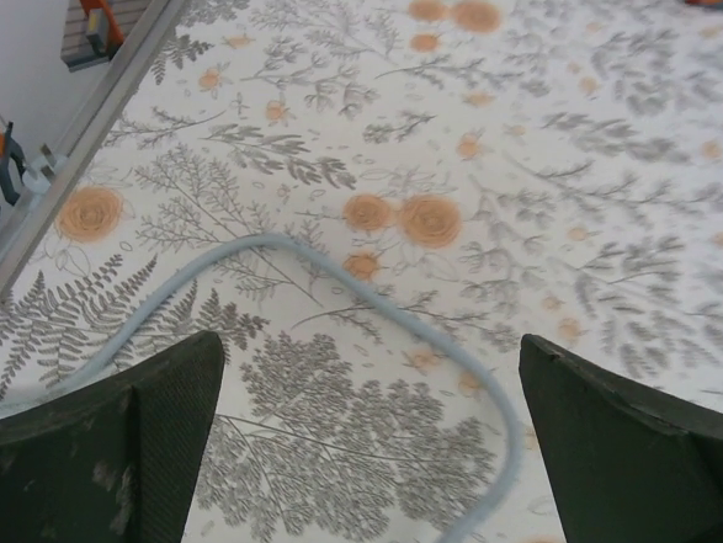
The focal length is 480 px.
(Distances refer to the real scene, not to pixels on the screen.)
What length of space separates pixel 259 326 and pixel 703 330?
0.873 feet

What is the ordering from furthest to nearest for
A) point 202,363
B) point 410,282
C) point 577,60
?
point 577,60, point 410,282, point 202,363

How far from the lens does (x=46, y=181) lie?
0.330 metres

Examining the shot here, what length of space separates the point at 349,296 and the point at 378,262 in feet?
0.095

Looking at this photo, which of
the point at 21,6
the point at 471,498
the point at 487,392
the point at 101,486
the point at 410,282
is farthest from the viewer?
the point at 21,6

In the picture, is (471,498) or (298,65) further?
(298,65)

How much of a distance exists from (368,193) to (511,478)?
190mm

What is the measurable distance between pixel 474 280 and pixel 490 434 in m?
0.091

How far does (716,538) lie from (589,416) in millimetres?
36

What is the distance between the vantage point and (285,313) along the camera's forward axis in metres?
0.284

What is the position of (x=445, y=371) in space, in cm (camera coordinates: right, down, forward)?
(4.7, 5.6, 27.2)

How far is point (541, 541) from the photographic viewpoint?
0.236 m

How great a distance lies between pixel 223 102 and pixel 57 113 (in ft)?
0.485

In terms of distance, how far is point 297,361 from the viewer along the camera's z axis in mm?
272

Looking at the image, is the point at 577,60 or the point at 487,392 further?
the point at 577,60

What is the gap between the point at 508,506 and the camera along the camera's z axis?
0.795 feet

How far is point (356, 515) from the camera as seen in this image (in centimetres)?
23.9

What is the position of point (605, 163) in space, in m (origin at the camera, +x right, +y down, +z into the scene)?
(0.172, -0.076, 0.338)

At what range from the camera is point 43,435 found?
2.80 inches

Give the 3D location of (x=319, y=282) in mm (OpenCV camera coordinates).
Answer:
(-25, 7, 293)

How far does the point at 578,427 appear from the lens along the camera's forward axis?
0.341 ft

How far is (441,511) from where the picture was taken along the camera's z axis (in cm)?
24.1

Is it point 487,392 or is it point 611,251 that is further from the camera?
point 611,251
